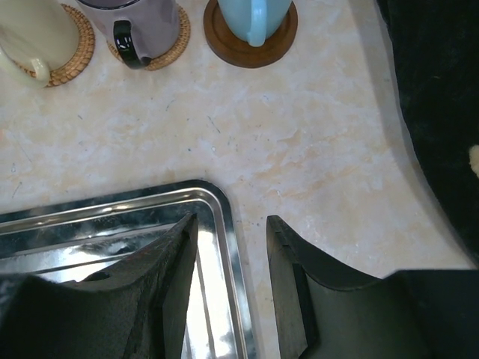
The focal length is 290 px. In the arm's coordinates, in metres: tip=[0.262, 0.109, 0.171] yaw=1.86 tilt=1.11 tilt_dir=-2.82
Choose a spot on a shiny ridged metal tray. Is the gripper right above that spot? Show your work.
Shiny ridged metal tray: at (221, 224)
Going straight down, the gripper lands at: (242, 236)
Error right in the image ≈ -0.022 m
Error up in the image ≈ 0.012 m
Image right, in the arm's axes = (cos(yaw), sin(yaw)) = (cos(1.86), sin(1.86)) = (-0.285, 0.958)
Image up, in the arm's axes = (-sin(yaw), cos(yaw)) = (-0.958, -0.285)
Move = error right × image right + error up × image up = -0.022 × (-0.285, 0.958) + 0.012 × (-0.958, -0.285) = (-0.005, -0.024) m
Target = tip + move = (0.262, 0.109) + (-0.005, -0.024) = (0.257, 0.085) m
Distance to move = √((-0.005)² + (-0.024)²) = 0.025 m
Lined up (within 0.02 m)? 0.025 ≥ 0.02, so no
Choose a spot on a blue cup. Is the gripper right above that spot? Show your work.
Blue cup: at (254, 15)
Going straight down, the gripper lands at: (242, 236)
Error right in the image ≈ 0.013 m
Error up in the image ≈ 0.168 m
Image right, in the arm's axes = (cos(yaw), sin(yaw)) = (cos(1.86), sin(1.86)) = (-0.285, 0.958)
Image up, in the arm's axes = (-sin(yaw), cos(yaw)) = (-0.958, -0.285)
Move = error right × image right + error up × image up = 0.013 × (-0.285, 0.958) + 0.168 × (-0.958, -0.285) = (-0.165, -0.035) m
Target = tip + move = (0.262, 0.109) + (-0.165, -0.035) = (0.097, 0.074) m
Distance to move = √((-0.165)² + (-0.035)²) = 0.169 m
Lined up (within 0.02 m)? 0.169 ≥ 0.02, so no
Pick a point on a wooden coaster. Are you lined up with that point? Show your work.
Wooden coaster: at (250, 54)
Going straight down, the gripper lands at: (242, 236)
Error right in the image ≈ 0.009 m
Error up in the image ≈ 0.199 m
Image right, in the arm's axes = (cos(yaw), sin(yaw)) = (cos(1.86), sin(1.86)) = (-0.285, 0.958)
Image up, in the arm's axes = (-sin(yaw), cos(yaw)) = (-0.958, -0.285)
Move = error right × image right + error up × image up = 0.009 × (-0.285, 0.958) + 0.199 × (-0.958, -0.285) = (-0.193, -0.048) m
Target = tip + move = (0.262, 0.109) + (-0.193, -0.048) = (0.069, 0.061) m
Distance to move = √((-0.193)² + (-0.048)²) = 0.199 m
Lined up (within 0.02 m)? 0.199 ≥ 0.02, so no
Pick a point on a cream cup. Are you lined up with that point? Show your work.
Cream cup: at (30, 34)
Going straight down, the gripper lands at: (242, 236)
Error right in the image ≈ -0.202 m
Error up in the image ≈ 0.186 m
Image right, in the arm's axes = (cos(yaw), sin(yaw)) = (cos(1.86), sin(1.86)) = (-0.285, 0.958)
Image up, in the arm's axes = (-sin(yaw), cos(yaw)) = (-0.958, -0.285)
Move = error right × image right + error up × image up = -0.202 × (-0.285, 0.958) + 0.186 × (-0.958, -0.285) = (-0.121, -0.247) m
Target = tip + move = (0.262, 0.109) + (-0.121, -0.247) = (0.141, -0.138) m
Distance to move = √((-0.121)² + (-0.247)²) = 0.275 m
Lined up (within 0.02 m)? 0.275 ≥ 0.02, so no
